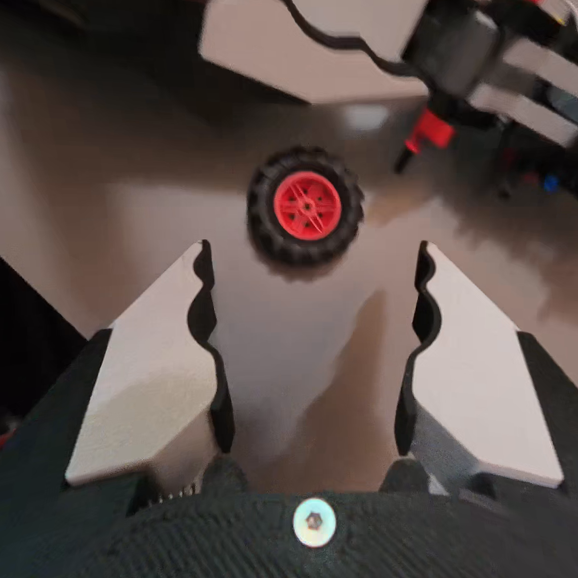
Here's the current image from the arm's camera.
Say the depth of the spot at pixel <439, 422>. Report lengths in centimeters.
6.6 centimeters.
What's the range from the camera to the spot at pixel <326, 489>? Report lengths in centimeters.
19.5 centimeters.
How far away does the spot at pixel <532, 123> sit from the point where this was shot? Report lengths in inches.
5.3 inches.
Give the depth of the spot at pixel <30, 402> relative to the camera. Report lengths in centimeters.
25.0 centimeters.
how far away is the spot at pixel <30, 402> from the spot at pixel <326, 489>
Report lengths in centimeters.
19.8 centimeters.
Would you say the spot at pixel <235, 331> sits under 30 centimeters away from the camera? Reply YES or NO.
YES.
